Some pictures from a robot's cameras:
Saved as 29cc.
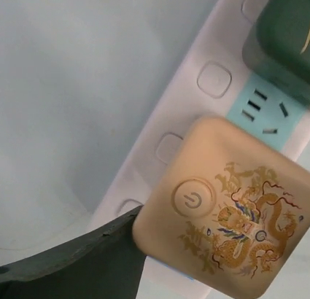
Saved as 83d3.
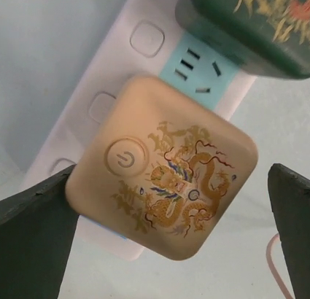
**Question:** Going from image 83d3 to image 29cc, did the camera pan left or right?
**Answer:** left

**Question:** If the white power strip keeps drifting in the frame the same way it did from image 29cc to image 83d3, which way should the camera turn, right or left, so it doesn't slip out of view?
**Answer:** left

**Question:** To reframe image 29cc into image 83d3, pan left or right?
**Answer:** right

